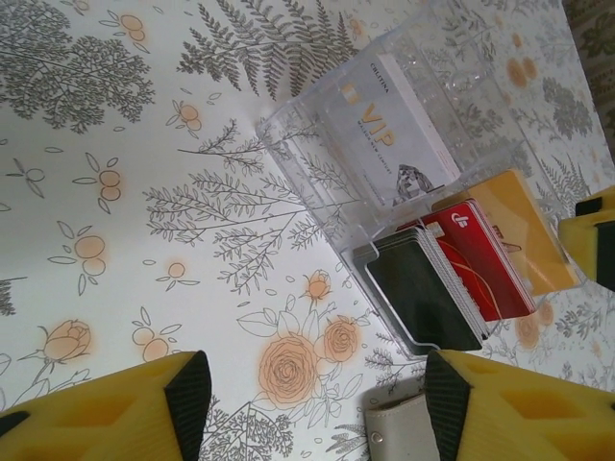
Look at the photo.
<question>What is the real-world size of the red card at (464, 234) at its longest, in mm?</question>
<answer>83mm.</answer>
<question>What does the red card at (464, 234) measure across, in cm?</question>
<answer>3.1cm.</answer>
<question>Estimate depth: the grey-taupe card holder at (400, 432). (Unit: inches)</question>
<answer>9.3in.</answer>
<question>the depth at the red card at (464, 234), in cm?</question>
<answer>23.1cm.</answer>
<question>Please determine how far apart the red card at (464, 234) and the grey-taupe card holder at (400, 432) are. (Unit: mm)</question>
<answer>132mm.</answer>
